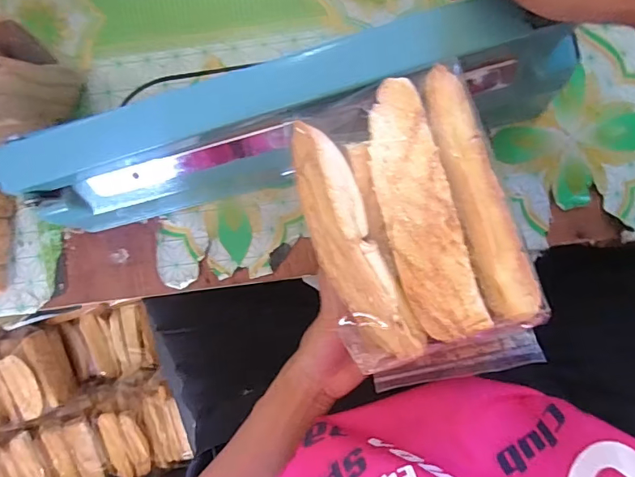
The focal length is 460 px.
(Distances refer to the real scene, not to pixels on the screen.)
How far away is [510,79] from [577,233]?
0.15m

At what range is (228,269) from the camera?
1.334 feet

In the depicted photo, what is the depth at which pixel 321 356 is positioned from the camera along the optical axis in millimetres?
348

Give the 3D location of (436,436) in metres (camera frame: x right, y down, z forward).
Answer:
(0.085, 0.143, 0.334)

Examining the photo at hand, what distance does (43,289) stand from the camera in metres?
0.42

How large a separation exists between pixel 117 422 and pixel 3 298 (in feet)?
1.70

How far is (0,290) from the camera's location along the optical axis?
40.9 centimetres

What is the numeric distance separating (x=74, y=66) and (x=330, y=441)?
36.6 cm

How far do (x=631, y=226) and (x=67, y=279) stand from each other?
48.5cm

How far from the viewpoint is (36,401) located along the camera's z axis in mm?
871

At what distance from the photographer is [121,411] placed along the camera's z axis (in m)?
0.87

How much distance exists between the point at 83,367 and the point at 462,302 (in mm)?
953

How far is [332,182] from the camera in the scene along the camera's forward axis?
25.8cm

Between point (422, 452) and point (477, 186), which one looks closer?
point (477, 186)

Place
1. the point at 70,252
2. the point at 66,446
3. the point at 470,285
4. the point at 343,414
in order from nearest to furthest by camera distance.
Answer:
the point at 470,285, the point at 343,414, the point at 70,252, the point at 66,446

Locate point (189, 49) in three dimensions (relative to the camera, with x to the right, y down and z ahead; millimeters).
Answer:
(-110, -162, 398)

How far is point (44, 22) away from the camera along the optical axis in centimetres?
38.9

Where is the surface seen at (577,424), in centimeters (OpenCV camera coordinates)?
(16.4, 11.7, 29.2)

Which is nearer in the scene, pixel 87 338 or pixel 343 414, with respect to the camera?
pixel 343 414

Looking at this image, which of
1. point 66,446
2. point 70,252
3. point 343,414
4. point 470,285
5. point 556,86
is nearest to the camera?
point 470,285

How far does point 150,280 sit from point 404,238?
0.848ft

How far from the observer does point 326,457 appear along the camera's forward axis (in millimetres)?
324

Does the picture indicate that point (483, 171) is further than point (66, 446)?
No
